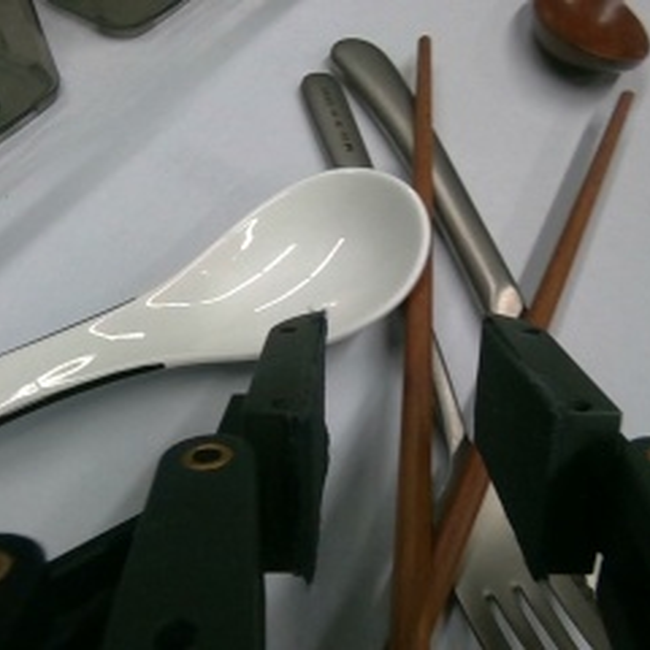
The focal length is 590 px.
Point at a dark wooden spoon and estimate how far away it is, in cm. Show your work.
Location: (589, 31)
Edge pixels: (537, 36), (645, 36)
Apparent size = 645 - 537 = 108 px
Actual size ~ 3.7 cm
Depth = focal length * actual size / apparent size = 590 * 3.7 / 108 = 20.2 cm
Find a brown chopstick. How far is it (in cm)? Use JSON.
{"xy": [418, 421], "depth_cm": 12.6}
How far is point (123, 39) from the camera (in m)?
0.19
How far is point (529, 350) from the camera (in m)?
0.09
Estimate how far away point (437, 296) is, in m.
0.15
